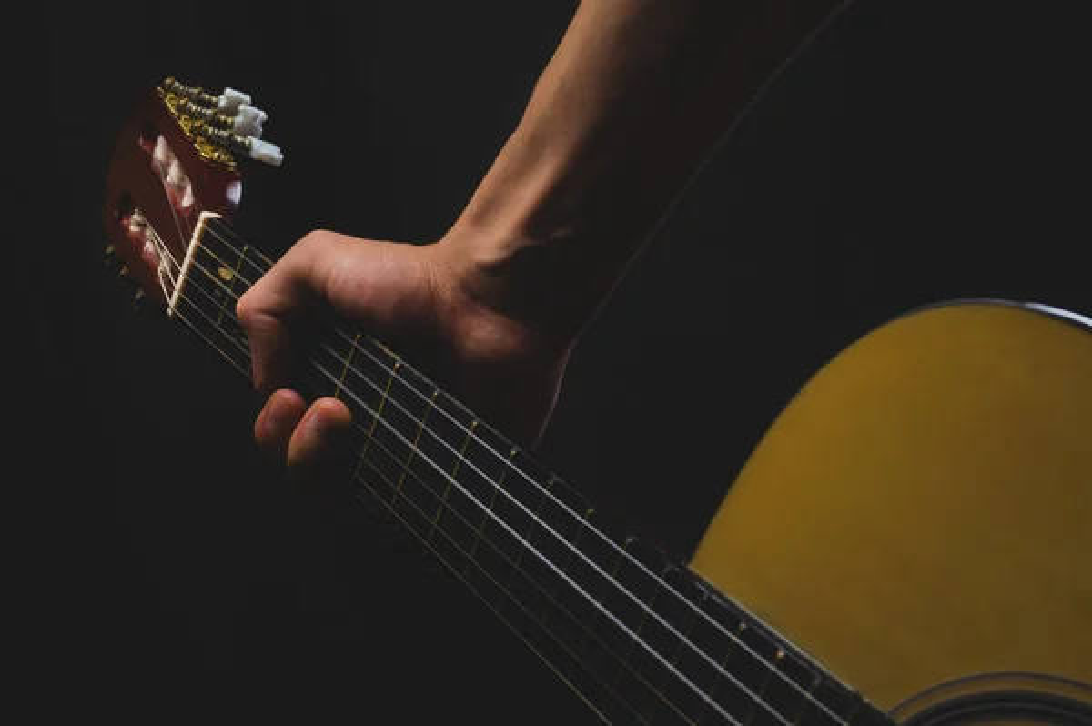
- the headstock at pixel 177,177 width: 2.4 inches.
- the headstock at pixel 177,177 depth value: 18.5 inches.
